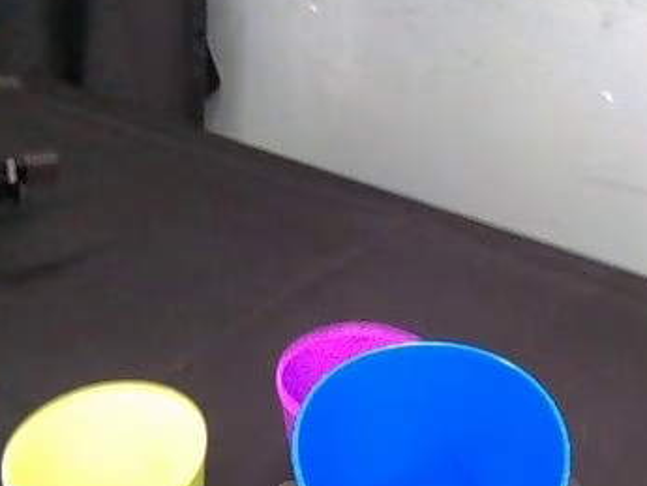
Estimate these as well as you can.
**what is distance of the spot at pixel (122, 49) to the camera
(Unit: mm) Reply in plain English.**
The depth is 993 mm.

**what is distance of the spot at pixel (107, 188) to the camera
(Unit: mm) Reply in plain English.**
The depth is 633 mm.

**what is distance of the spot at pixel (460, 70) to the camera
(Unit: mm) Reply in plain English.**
The depth is 855 mm.

